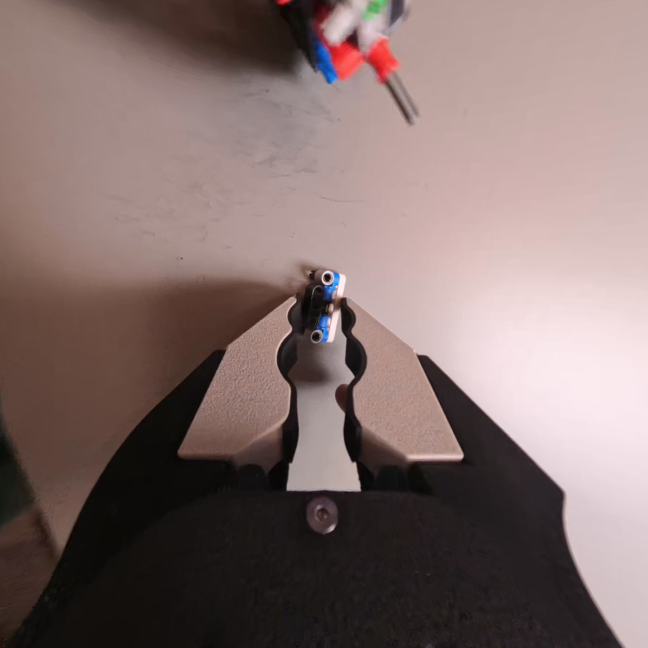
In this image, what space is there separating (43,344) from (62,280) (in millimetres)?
45

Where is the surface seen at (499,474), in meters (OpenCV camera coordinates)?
(0.038, 0.033, 0.060)

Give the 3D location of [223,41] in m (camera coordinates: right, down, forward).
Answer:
(-0.053, -0.148, 0.142)

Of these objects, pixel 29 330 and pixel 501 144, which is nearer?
pixel 501 144

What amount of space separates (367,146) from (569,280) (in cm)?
12.9

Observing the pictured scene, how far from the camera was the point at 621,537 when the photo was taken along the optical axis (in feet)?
0.540

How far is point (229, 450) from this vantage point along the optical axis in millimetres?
64

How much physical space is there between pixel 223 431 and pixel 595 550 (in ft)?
0.800

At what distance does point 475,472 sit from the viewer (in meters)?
0.060

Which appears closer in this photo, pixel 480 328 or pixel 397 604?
pixel 397 604

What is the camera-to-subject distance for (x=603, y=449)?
0.157 m

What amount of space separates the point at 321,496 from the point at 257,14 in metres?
0.213

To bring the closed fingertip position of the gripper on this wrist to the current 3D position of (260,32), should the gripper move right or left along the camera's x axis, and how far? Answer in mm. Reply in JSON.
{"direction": "left", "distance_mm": 33}

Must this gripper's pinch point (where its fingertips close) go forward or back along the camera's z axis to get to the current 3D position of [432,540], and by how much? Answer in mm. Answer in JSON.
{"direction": "back", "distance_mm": 106}

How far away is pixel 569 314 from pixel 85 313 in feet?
0.933

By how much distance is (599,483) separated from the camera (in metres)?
0.161

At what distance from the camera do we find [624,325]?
0.480 feet

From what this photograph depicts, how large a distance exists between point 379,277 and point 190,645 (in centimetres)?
14.5

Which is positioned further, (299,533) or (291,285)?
(291,285)

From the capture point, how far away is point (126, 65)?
148mm

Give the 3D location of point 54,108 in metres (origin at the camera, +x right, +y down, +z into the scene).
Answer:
(-0.153, -0.123, 0.155)

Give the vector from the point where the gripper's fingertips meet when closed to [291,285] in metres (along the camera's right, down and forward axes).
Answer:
(-0.019, -0.008, 0.006)

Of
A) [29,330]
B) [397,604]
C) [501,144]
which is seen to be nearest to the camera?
[397,604]

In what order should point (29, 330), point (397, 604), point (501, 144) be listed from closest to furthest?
point (397, 604) → point (501, 144) → point (29, 330)

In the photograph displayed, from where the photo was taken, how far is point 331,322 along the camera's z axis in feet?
0.495

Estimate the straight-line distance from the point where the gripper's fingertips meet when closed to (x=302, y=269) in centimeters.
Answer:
2.2

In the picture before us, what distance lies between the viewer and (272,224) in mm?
154
